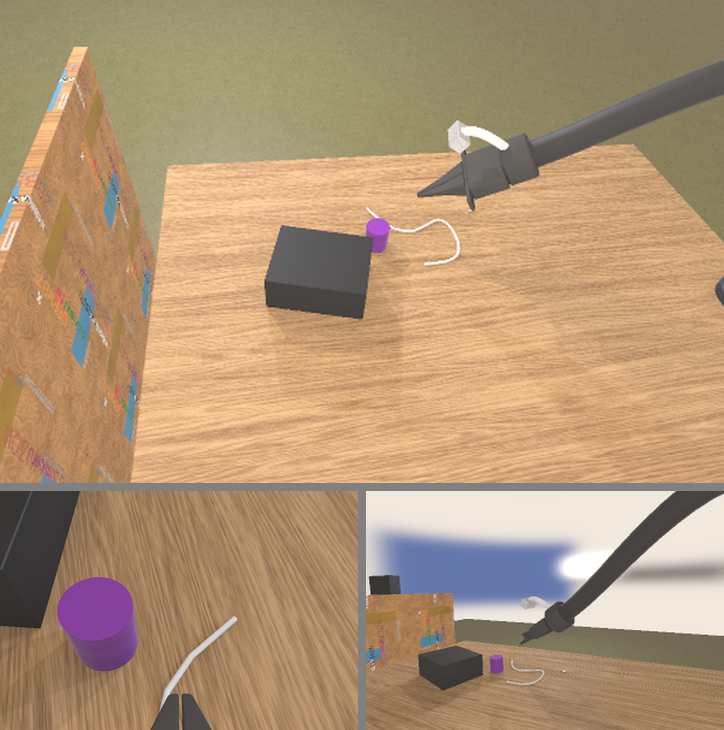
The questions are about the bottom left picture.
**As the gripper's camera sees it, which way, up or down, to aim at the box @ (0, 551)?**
up

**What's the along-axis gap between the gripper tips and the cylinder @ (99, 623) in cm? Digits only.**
6.4

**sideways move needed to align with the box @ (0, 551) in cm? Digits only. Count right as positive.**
-9.2

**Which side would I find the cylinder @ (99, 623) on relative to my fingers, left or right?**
left

